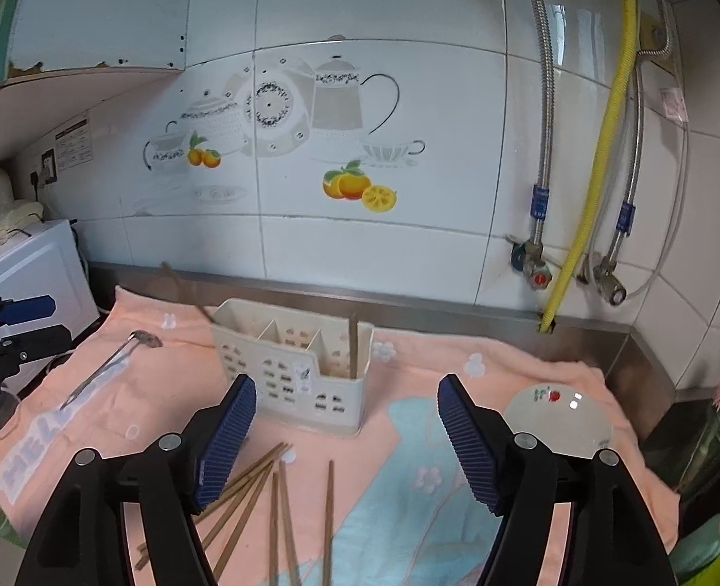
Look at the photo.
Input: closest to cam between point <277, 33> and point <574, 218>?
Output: Point <277, 33>.
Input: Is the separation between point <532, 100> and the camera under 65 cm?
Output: Yes.
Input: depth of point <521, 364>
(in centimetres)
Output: 42.9 cm.
